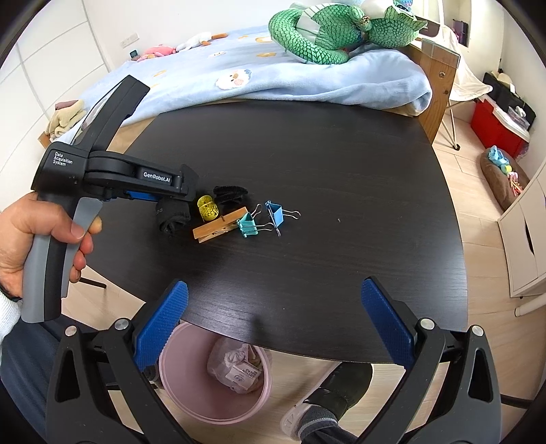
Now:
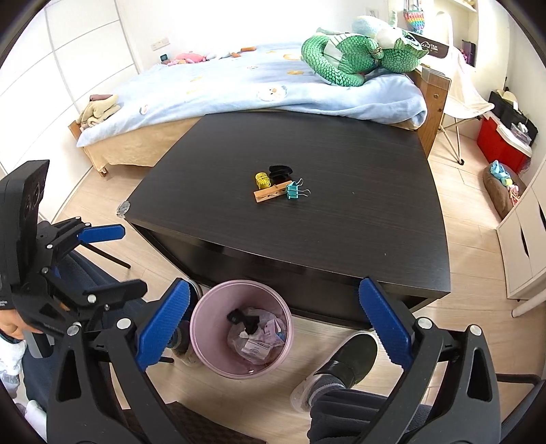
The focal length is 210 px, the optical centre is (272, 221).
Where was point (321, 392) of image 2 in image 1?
[309, 429]
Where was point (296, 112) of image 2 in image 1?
[262, 100]
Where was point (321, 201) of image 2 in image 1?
[290, 238]
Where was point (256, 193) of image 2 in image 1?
[195, 231]
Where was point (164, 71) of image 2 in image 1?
[131, 69]
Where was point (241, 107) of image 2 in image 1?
[197, 101]
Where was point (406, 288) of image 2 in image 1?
hidden
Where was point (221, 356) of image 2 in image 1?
[200, 391]
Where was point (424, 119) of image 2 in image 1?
[428, 103]
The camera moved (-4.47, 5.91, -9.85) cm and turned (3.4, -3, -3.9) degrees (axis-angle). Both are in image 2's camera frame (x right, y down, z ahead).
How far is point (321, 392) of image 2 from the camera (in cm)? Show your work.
In image 1: (309, 429)
Lens distortion: too large to triangulate
Estimated depth ≈ 31.4 cm
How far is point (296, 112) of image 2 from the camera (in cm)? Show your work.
In image 1: (262, 100)
Lens distortion: too large to triangulate
Estimated depth ≈ 48.6 cm
